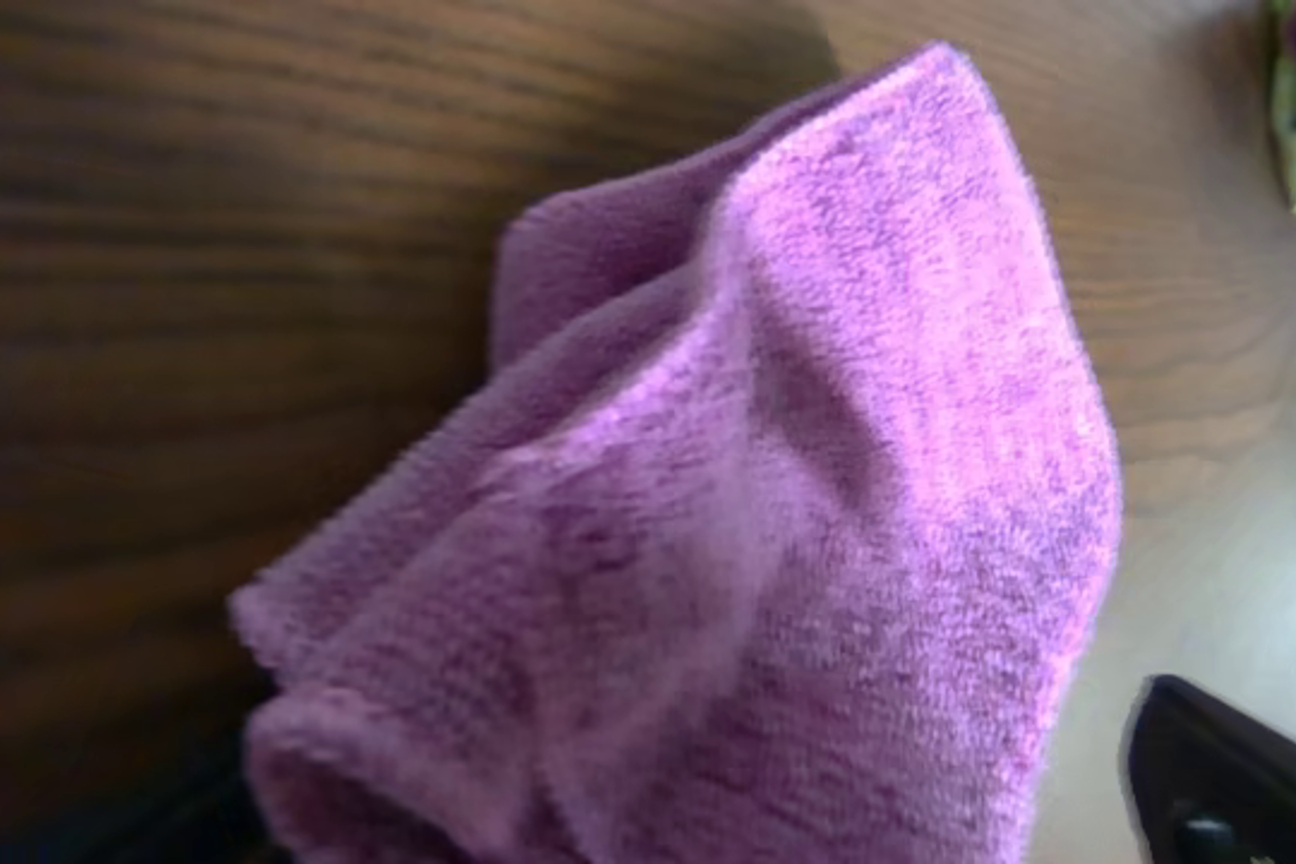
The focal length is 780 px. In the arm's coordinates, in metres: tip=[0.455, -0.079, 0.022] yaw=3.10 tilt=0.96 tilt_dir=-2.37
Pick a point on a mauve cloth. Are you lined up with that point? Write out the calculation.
Mauve cloth: at (680, 627)
Spot straight below the gripper: (722, 704)
Error right in the picture ≈ -0.009 m
Error up in the picture ≈ 0.010 m
Picture right, in the arm's axes = (cos(yaw), sin(yaw)) = (cos(3.10), sin(3.10)) = (-0.999, 0.042)
Picture up, in the arm's axes = (-sin(yaw), cos(yaw)) = (-0.042, -0.999)
Move = error right × picture right + error up × picture up = -0.009 × (-0.999, 0.042) + 0.010 × (-0.042, -0.999) = (0.009, -0.010) m
Goal = tip + move = (0.455, -0.079) + (0.009, -0.010) = (0.464, -0.089) m
Length of the move = √(0.009² + (-0.010)²) = 0.013 m
Lined up (within 0.02 m)? 0.013 < 0.02, so yes
